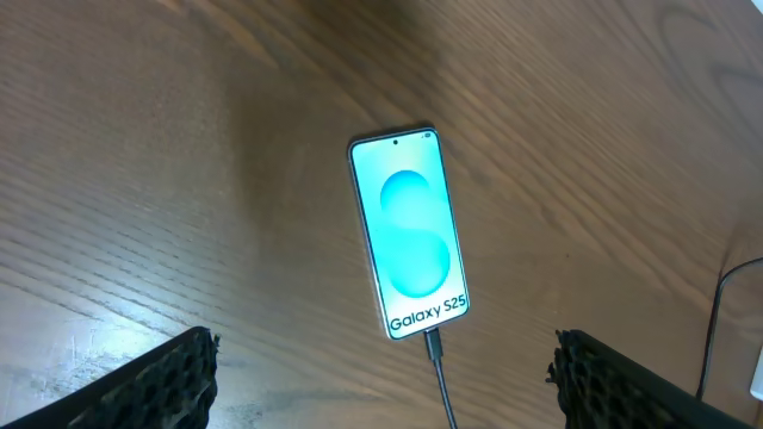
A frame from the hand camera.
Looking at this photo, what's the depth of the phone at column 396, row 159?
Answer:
27.2 cm.
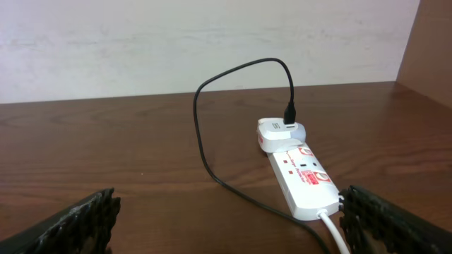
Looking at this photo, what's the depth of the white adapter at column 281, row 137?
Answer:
33.6 cm.
